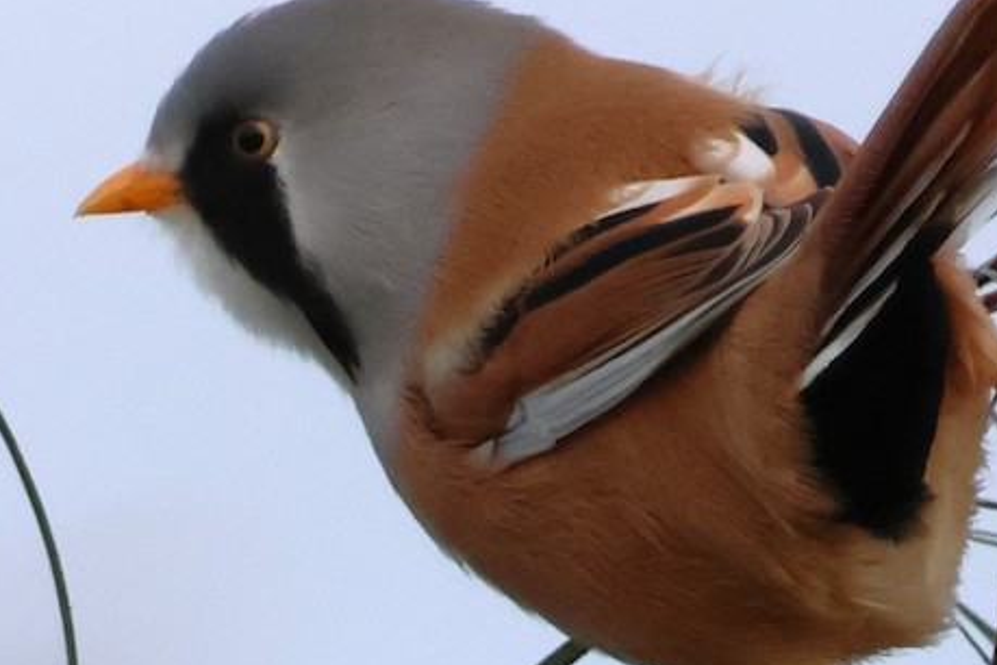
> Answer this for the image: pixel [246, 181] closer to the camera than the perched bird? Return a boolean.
False
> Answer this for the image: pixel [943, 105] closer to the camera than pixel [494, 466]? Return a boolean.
True
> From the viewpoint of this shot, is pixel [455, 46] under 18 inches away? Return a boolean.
True
